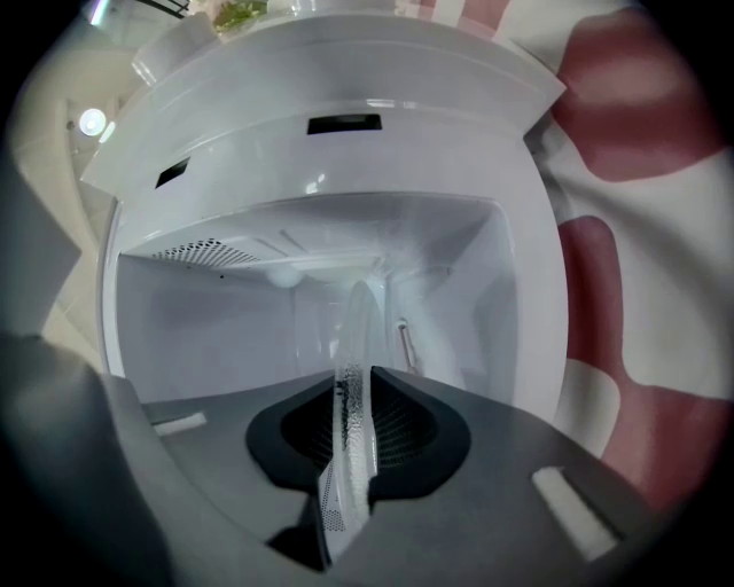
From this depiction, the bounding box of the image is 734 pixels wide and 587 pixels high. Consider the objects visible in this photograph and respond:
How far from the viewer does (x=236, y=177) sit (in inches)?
1.64

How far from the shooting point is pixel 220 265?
4.32 inches

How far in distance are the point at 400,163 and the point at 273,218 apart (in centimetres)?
4.4

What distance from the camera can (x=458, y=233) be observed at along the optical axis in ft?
0.284

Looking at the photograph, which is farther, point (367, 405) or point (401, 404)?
point (367, 405)

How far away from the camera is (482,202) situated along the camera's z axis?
0.151 ft

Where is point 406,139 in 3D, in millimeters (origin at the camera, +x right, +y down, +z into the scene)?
(13, -49, 44)

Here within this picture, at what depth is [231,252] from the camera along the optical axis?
91 millimetres

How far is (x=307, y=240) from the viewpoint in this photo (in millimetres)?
93

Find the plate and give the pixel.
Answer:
(357,334)

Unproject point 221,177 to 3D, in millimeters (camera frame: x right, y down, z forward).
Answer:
(-49, -38, 41)

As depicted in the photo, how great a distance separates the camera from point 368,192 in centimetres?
4.4

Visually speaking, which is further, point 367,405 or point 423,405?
point 367,405

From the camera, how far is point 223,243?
65 millimetres

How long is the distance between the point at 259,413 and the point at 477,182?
117mm

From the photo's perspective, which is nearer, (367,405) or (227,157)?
(227,157)

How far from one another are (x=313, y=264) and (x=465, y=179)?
10.6 cm

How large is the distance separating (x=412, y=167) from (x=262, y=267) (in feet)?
0.410
